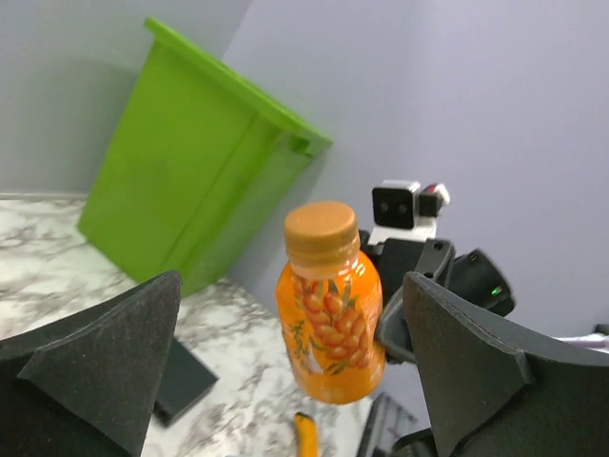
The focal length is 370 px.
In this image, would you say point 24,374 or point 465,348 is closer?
point 24,374

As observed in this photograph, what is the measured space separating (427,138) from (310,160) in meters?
0.235

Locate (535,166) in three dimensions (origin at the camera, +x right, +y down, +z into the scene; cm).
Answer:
(41.3, -12.2, 67.1)

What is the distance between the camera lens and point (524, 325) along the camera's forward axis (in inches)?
27.80

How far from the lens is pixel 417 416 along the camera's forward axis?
790mm

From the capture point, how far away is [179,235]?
1.953 ft

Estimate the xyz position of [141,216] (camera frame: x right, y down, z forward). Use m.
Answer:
(-0.273, -0.027, 0.610)

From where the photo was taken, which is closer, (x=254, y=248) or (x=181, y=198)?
(x=181, y=198)

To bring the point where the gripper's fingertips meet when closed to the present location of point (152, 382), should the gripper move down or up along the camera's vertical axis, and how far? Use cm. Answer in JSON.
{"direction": "down", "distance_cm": 3.1}

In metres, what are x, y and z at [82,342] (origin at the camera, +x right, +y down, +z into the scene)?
(-0.052, 0.025, 0.085)

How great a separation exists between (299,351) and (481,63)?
27.04 inches

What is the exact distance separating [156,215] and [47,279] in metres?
0.175

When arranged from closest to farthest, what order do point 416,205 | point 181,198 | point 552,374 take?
1. point 552,374
2. point 416,205
3. point 181,198

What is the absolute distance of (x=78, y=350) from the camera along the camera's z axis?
0.274 feet

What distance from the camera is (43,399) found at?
7.3cm

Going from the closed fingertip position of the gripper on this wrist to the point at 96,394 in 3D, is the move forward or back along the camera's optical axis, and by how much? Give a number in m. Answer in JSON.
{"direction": "back", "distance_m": 0.059}

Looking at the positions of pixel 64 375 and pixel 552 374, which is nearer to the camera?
pixel 552 374

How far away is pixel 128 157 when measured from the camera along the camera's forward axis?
603 mm

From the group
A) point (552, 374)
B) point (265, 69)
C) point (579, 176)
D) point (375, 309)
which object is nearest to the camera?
point (552, 374)

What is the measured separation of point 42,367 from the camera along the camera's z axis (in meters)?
0.072

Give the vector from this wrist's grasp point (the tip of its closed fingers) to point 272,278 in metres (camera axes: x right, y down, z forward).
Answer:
(-0.074, 0.085, 0.709)

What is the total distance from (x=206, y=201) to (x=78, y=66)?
1.040ft

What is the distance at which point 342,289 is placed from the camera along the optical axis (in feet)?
0.638

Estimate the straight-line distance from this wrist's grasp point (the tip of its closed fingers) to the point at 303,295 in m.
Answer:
0.052

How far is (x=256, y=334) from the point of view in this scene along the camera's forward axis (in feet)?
2.373

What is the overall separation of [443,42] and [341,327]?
2.273 feet

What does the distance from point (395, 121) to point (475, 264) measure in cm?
45.7
